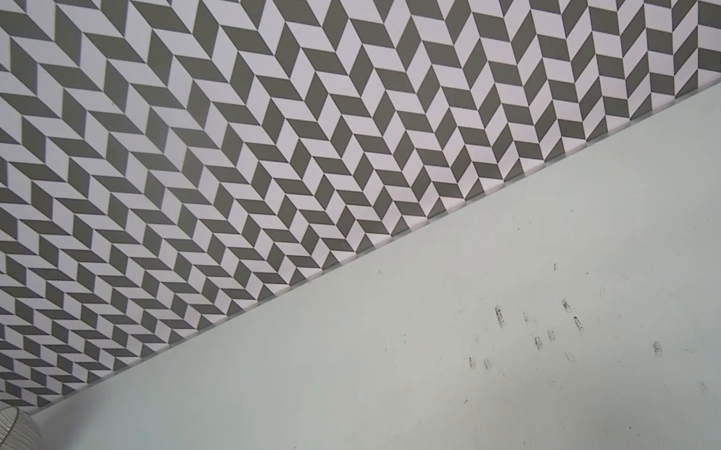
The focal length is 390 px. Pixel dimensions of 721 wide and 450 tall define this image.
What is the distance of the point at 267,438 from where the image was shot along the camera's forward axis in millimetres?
337

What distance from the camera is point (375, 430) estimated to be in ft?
0.911

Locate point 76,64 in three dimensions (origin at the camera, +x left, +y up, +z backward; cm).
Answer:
(22.8, 12.0, -43.3)

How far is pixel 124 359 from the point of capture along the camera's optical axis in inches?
23.94

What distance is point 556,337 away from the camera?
0.800 feet

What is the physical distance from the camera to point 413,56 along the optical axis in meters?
0.401

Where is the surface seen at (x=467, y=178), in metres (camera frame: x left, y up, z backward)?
(-0.128, 0.051, -0.455)

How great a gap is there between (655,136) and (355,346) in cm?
34.6

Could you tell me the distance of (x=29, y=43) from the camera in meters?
0.428

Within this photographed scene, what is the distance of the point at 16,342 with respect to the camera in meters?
0.589

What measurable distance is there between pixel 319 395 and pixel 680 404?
0.893 feet

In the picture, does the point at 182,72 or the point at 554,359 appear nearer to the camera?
the point at 554,359

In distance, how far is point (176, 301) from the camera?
0.555 m

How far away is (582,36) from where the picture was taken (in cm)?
37.5

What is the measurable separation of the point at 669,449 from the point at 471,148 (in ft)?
1.112

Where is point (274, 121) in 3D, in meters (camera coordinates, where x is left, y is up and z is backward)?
(0.076, 0.092, -0.442)

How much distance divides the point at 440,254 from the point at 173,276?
0.331 m

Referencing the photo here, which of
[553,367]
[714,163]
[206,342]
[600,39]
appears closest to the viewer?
[553,367]

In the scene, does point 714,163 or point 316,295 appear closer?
point 714,163

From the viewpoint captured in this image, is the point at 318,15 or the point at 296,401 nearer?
the point at 296,401

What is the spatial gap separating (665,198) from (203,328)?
56.2 centimetres

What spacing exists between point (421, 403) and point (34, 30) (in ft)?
1.375

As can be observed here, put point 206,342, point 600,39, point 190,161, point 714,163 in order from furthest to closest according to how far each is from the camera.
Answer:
1. point 206,342
2. point 190,161
3. point 600,39
4. point 714,163
